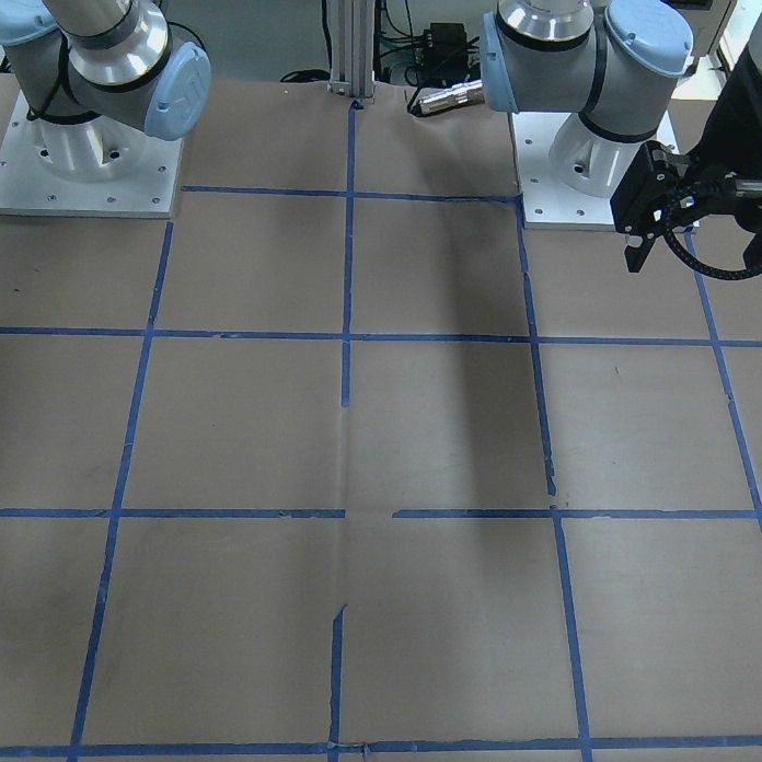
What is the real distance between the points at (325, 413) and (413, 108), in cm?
53.8
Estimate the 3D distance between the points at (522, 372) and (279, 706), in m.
0.476
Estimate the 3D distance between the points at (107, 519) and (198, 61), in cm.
53.9
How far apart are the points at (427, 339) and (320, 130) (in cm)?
40.6
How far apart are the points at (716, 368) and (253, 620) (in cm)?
64.4
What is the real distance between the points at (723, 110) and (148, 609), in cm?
69.0
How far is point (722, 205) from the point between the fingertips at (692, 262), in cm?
8.2
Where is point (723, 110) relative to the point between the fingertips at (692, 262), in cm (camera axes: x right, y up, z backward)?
-2.8, 6.8, 12.1
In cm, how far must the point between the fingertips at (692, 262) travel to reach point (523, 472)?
37.7
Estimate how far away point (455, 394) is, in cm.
93.8
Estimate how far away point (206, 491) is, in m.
0.861
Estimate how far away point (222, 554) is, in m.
0.827
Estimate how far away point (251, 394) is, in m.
0.923
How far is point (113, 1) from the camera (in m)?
0.771
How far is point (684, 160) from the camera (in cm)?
48.0
